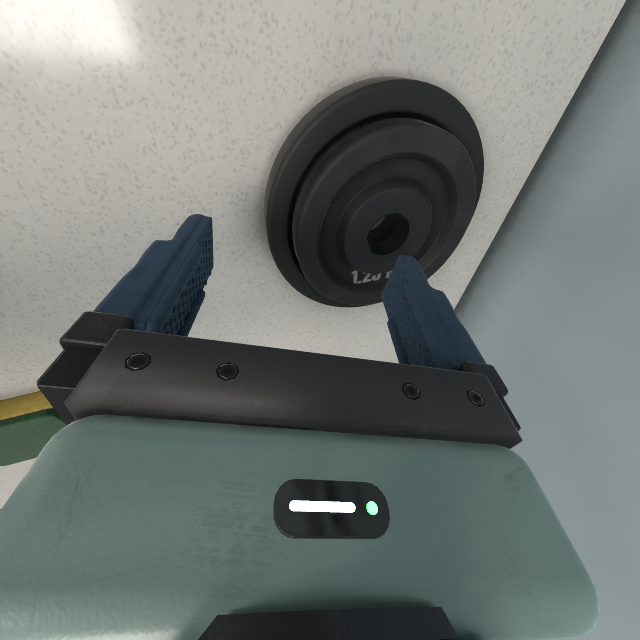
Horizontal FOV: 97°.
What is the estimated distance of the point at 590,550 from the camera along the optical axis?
23.2 centimetres

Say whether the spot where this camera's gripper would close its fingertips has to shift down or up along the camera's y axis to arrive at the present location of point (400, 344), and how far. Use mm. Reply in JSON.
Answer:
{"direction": "down", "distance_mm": 43}

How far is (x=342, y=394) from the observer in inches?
2.48

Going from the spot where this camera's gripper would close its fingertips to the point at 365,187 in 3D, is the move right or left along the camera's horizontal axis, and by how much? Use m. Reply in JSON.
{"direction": "right", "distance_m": 0.036}

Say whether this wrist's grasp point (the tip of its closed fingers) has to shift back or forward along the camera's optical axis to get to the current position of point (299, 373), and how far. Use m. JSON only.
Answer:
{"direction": "back", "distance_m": 0.085}

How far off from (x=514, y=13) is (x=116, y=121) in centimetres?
23.0

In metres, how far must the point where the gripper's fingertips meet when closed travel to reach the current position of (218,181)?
0.088

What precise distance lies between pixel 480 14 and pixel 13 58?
0.774 feet

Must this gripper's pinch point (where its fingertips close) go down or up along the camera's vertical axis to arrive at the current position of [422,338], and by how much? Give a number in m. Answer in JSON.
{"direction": "down", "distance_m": 0.039}

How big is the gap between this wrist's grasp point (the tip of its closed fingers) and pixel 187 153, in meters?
0.100

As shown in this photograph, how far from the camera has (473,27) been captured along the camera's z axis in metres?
0.160

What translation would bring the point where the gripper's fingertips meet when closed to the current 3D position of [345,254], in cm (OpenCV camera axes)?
(2.5, -1.4, 4.8)

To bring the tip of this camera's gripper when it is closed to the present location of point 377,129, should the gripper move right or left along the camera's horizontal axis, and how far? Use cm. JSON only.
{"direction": "right", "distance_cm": 3.8}

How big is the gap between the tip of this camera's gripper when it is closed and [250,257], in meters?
0.091

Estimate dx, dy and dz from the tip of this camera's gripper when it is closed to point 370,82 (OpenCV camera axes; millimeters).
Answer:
(35, -98, 3)

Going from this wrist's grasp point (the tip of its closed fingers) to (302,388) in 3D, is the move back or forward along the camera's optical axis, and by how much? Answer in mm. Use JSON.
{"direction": "back", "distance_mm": 88}

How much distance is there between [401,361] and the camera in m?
0.124

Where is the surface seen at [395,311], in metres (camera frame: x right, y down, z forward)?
(0.038, -0.004, 0.142)

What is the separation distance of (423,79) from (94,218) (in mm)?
223

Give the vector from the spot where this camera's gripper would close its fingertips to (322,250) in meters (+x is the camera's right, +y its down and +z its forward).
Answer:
(0.009, -0.017, 0.049)
